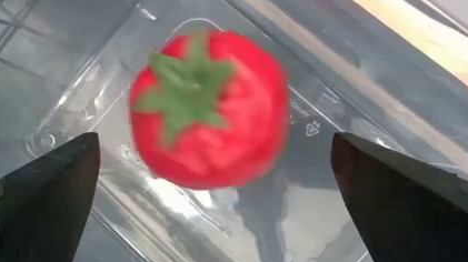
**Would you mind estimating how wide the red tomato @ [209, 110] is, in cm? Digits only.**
6.1

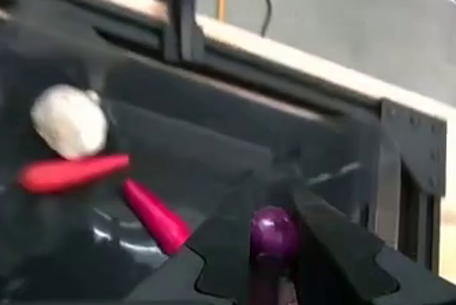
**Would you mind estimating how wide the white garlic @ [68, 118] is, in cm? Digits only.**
3.5

